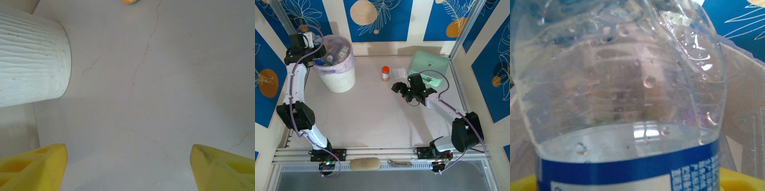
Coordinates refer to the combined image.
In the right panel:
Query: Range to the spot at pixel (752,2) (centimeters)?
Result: Approx. 31.2 cm.
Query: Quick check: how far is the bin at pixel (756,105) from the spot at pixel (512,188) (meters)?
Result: Approx. 0.226 m.
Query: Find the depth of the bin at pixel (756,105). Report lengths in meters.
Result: Approx. 0.206 m.
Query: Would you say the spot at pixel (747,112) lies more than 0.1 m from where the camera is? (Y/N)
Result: Y.
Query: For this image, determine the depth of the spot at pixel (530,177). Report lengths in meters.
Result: Approx. 0.072 m.
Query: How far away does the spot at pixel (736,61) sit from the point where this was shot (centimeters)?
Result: Approx. 20.0 cm.
